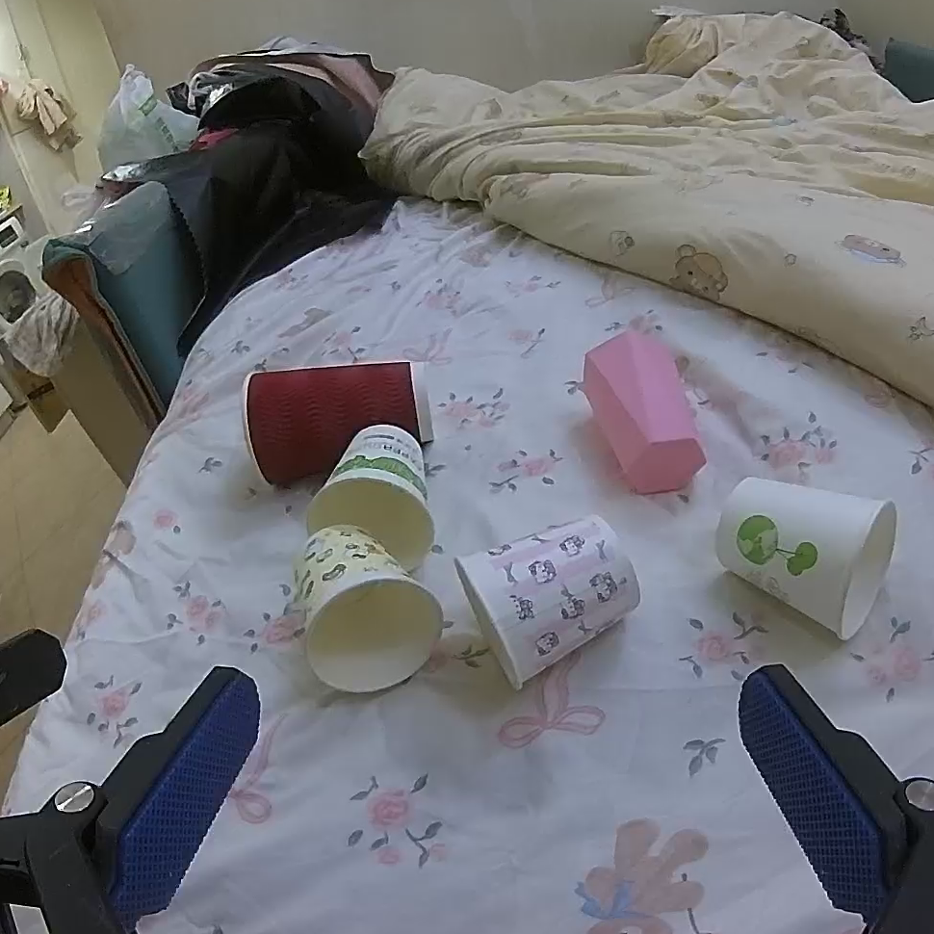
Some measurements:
Any idea how wide the pink hexagonal cup located at [642, 413] is? Spell it out.
six centimetres
